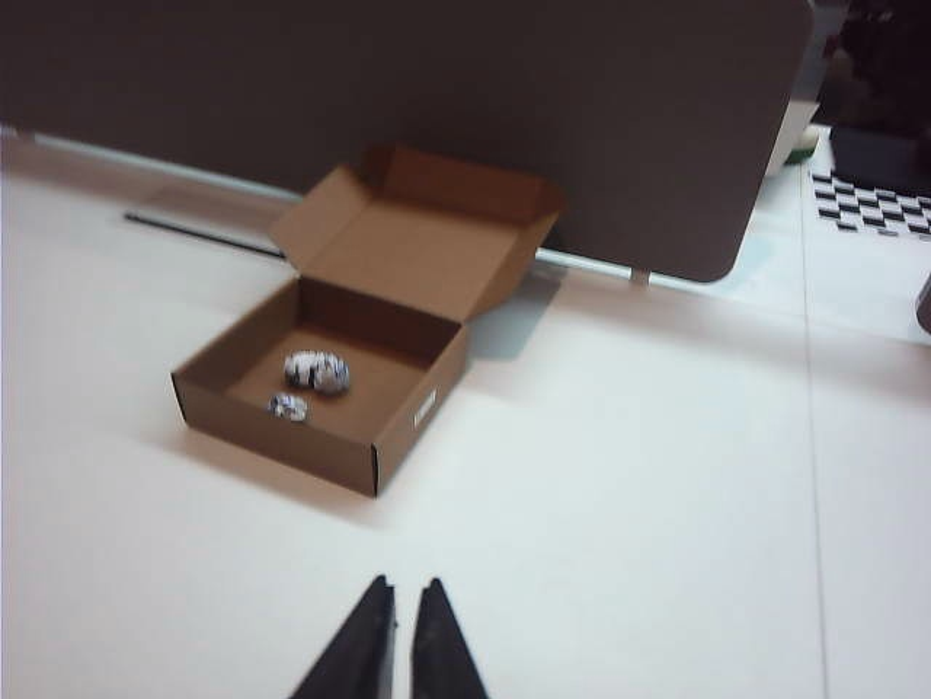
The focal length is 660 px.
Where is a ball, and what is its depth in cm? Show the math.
Location: (288, 407)
Edges: (269, 401), (307, 412)
Size in pixels = √((307 − 269)² + (412 − 401)²) = 40 px
True size ≈ 3.5 cm
Depth = focal length × true size ÷ size in pixels = 660 × 3.5 ÷ 40 = 57.8 cm
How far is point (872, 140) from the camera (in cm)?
128.1
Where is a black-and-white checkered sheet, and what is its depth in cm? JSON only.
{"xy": [873, 204], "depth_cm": 107.2}
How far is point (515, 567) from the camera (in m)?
0.516
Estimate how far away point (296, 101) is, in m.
0.857
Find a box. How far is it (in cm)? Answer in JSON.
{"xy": [409, 425], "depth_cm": 58.2}
